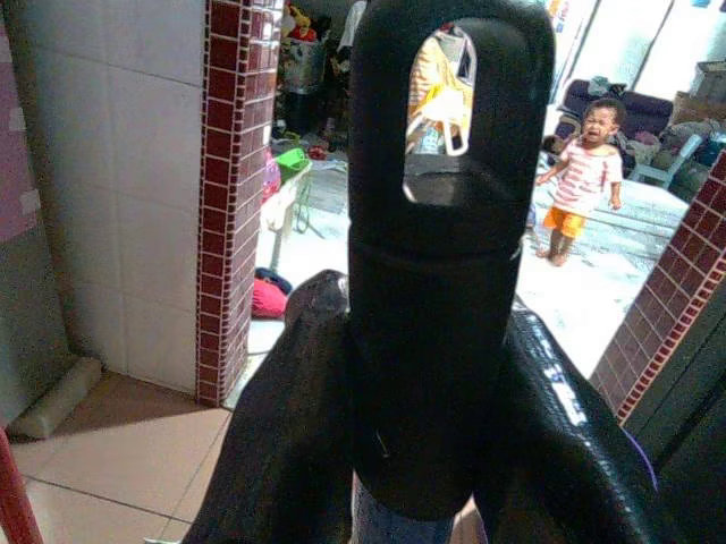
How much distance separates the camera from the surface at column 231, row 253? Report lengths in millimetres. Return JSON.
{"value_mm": 936}
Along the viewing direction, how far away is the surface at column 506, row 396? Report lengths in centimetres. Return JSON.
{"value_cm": 7}
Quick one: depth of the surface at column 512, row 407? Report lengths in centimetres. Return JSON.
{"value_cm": 6}
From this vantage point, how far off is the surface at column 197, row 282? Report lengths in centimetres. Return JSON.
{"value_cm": 98}
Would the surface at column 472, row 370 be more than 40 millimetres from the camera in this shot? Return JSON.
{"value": true}
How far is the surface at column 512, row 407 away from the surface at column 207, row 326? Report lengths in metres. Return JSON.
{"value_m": 1.05}
